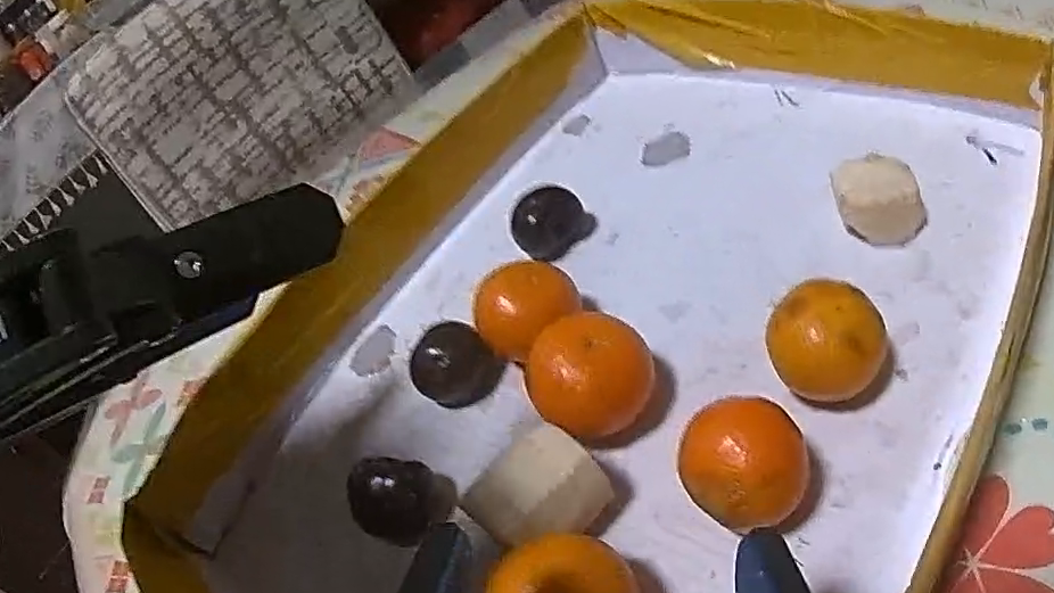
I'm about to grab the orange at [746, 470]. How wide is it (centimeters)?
Maybe 3 cm.
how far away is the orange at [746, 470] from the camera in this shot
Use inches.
About 6 in from the camera.
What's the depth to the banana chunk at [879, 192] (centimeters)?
The banana chunk at [879, 192] sits about 21 cm away.
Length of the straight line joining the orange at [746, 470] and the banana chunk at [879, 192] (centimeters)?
Approximately 11 cm.
